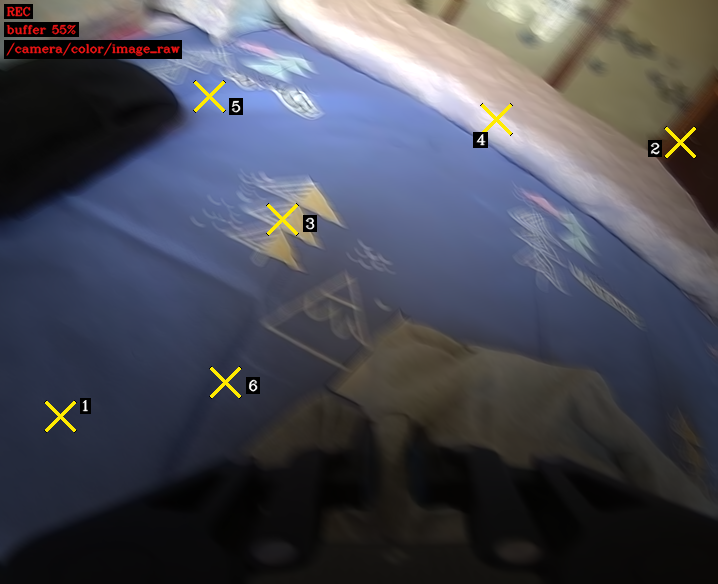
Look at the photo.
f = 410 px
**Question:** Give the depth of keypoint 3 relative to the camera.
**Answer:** The depth is 13.7 inches.

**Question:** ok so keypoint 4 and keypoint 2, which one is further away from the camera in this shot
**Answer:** Keypoint 2, I'd say.

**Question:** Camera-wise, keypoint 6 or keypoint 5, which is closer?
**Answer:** Closer: keypoint 6

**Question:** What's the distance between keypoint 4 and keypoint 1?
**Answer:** It's about 31.4 inches.

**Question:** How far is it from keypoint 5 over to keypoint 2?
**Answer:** Roughly 95.1 inches.

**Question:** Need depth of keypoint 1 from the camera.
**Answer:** About 6.7 inches.

